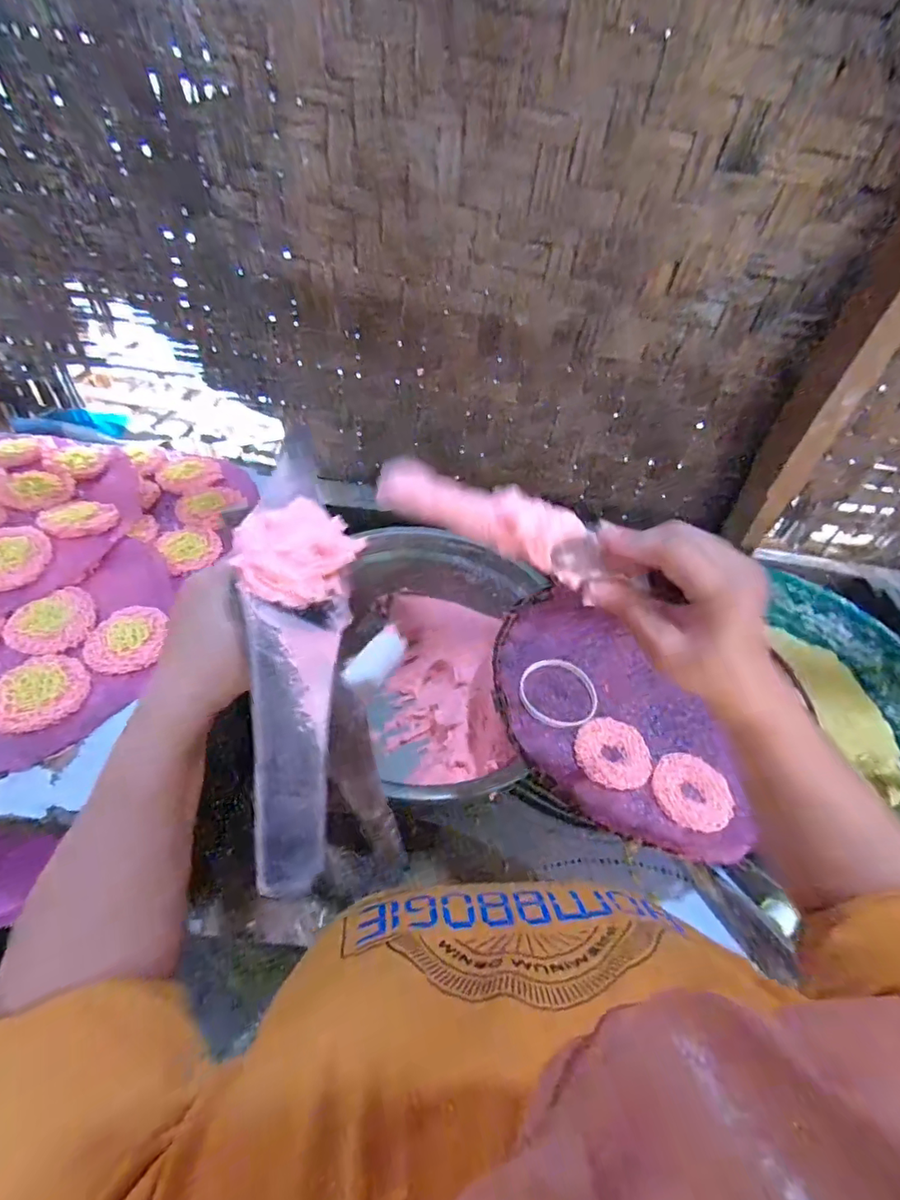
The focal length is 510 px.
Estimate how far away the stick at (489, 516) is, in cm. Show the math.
Endpoints: (380, 470), (603, 565)
Actual span ≈ 13.0 cm
Apparent span = √((603 - 380)² + (565 - 470)²) = 242 px
Distance from the camera = focal length · actual span / apparent span = 510 · 13.0 / 242 = 27.4 cm
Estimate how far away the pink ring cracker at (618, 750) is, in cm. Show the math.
Endpoints: (574, 754), (651, 754)
Actual span ≈ 8.3 cm
Apparent span = 651 - 574 = 77 px
Distance from the camera = focal length · actual span / apparent span = 510 · 8.3 / 77 = 55.0 cm
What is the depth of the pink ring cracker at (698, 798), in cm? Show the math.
Endpoints: (653, 794), (733, 795)
Actual span ≈ 8.3 cm
Apparent span = √((733 - 653)² + (795 - 794)²) = 80 px
Distance from the camera = focal length · actual span / apparent span = 510 · 8.3 / 80 = 52.9 cm
